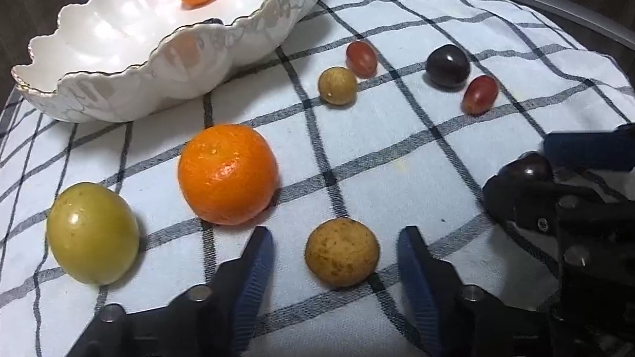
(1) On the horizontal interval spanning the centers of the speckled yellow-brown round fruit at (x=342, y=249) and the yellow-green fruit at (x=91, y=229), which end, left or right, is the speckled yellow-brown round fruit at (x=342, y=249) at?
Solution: right
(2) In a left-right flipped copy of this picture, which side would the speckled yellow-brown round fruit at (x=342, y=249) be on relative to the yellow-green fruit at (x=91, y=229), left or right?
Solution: left
